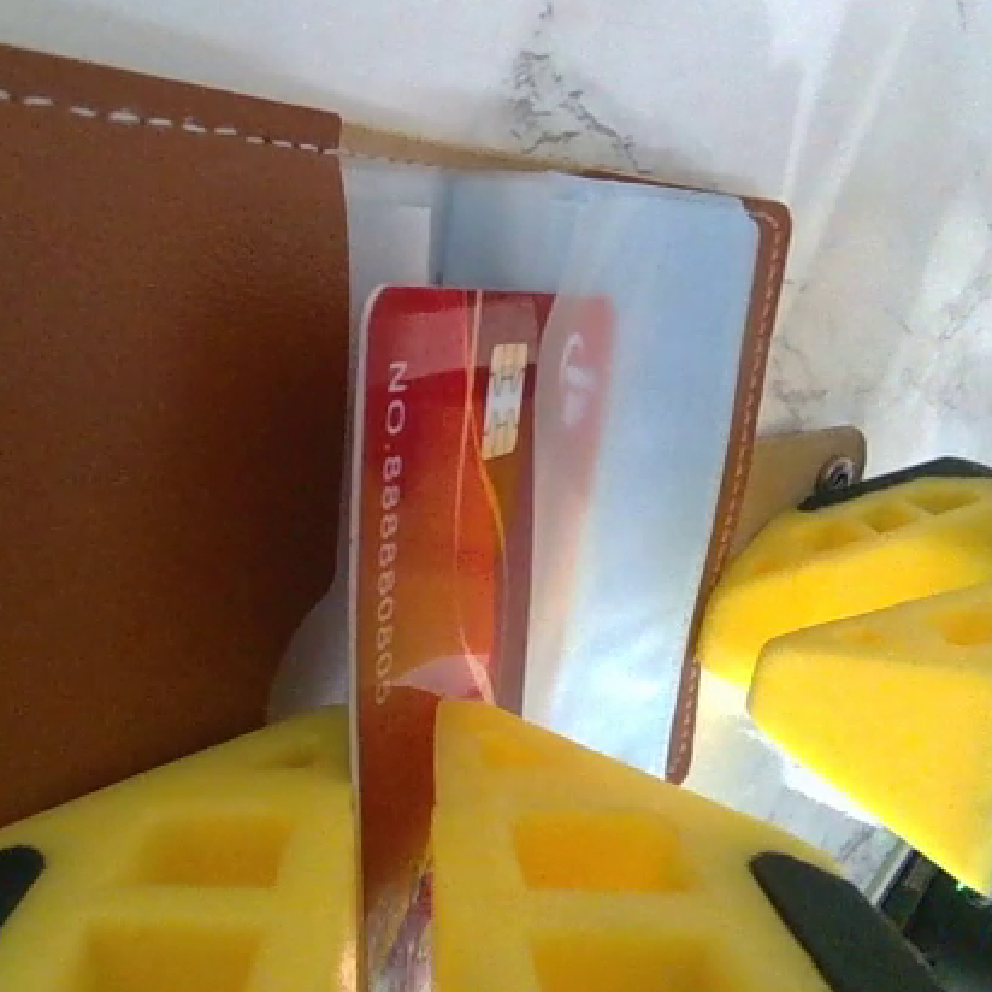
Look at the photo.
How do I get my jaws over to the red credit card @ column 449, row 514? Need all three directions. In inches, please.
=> right: 0.2 inches, up: 1.0 inches and forward: 0.1 inches
